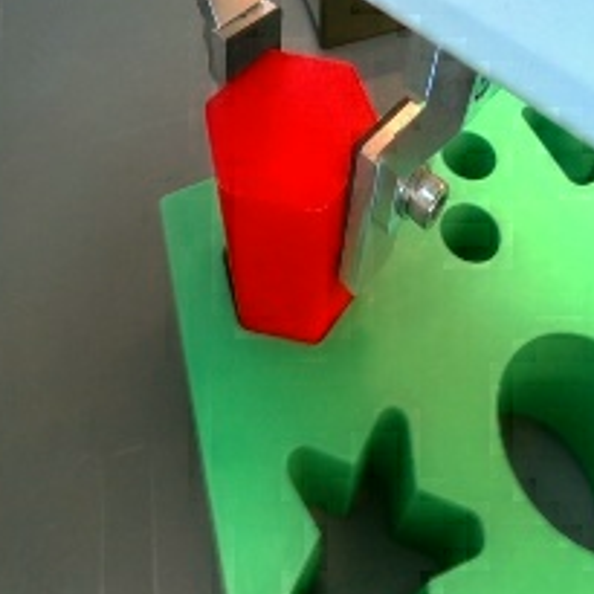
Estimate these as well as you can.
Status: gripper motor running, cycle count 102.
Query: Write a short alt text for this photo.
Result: A metal gripper holds a red peg at a green board with cutouts.
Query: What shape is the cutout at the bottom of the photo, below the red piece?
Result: The cutout is shaped like a star with rounded points.
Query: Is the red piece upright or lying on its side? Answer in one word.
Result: Upright
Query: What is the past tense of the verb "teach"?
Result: Taught
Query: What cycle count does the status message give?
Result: The status message gives a cycle count of 102.
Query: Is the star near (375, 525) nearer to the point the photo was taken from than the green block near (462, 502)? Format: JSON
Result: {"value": false}
